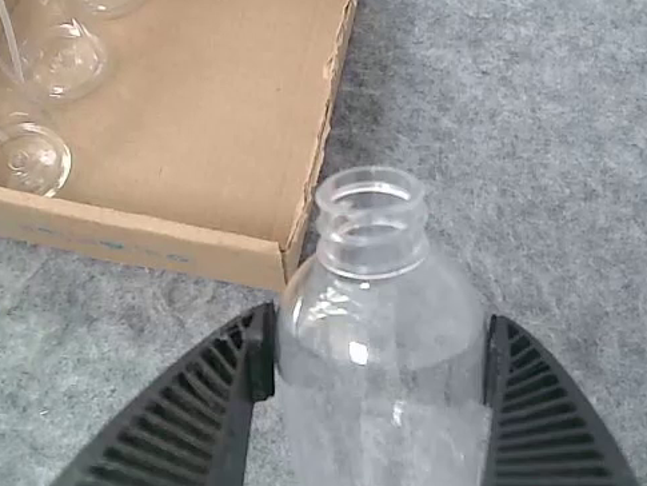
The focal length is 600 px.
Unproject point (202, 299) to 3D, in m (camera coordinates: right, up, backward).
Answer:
(-0.050, -0.023, -0.249)

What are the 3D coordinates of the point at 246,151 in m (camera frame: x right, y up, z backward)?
(-0.036, 0.042, -0.279)

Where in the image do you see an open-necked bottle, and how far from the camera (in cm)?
(371,310), 12.9 cm

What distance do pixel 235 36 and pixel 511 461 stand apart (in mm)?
262

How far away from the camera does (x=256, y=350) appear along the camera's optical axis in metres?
0.125

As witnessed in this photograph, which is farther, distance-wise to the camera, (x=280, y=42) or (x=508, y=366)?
(x=280, y=42)

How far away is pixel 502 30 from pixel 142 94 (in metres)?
0.186

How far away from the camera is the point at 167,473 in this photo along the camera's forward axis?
91 millimetres

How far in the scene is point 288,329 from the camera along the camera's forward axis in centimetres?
13.4

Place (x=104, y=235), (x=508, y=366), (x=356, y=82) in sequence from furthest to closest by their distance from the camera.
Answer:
(x=356, y=82)
(x=104, y=235)
(x=508, y=366)

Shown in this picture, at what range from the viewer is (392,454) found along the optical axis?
0.139 metres

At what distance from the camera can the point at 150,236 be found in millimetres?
210

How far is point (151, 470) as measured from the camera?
91mm

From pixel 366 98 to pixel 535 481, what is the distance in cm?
23.3

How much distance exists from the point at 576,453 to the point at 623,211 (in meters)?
0.209

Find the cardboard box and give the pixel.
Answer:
(326, 84)

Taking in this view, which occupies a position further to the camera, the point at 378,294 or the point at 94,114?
the point at 94,114

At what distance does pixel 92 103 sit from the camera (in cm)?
28.7

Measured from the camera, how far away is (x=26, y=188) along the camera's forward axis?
0.884 ft
